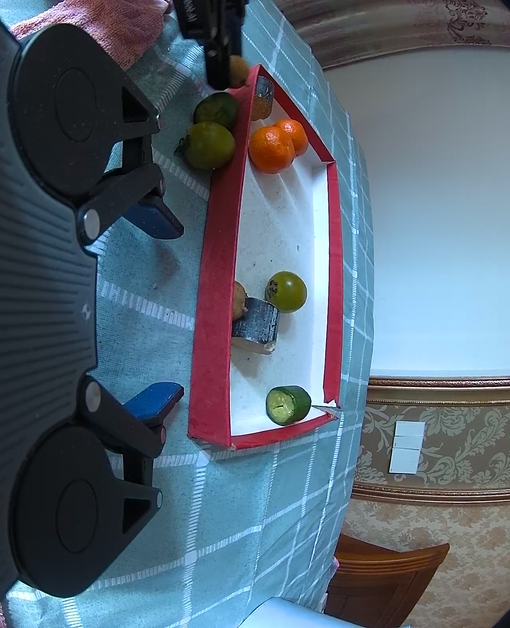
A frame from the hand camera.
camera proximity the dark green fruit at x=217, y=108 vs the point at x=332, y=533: dark green fruit at x=217, y=108
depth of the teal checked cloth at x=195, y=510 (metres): 0.17
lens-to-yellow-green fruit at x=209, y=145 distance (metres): 0.16
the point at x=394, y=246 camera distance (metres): 0.82
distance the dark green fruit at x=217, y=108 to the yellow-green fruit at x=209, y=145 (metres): 0.04
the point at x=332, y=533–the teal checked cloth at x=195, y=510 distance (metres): 0.46
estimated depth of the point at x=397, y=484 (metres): 0.70
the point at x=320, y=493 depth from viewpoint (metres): 0.37
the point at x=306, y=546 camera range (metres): 0.34
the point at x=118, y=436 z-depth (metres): 0.07
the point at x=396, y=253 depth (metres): 0.82
